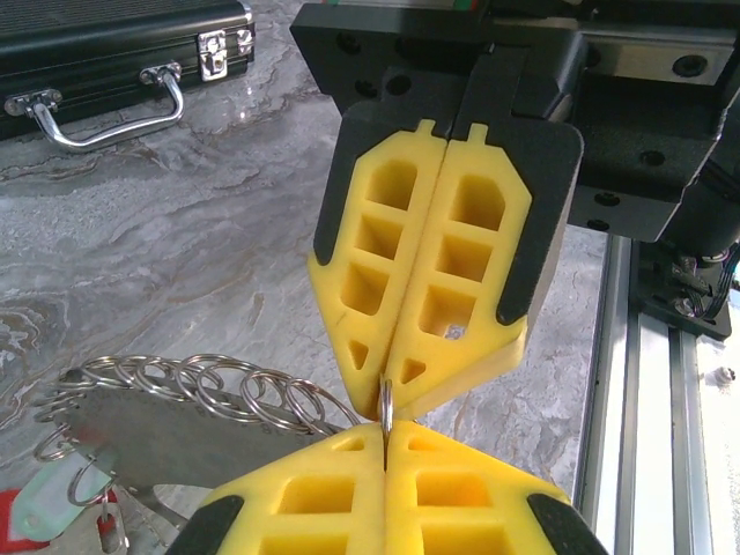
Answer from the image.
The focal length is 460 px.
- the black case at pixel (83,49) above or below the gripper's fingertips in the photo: Above.
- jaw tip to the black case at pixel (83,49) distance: 36 centimetres.
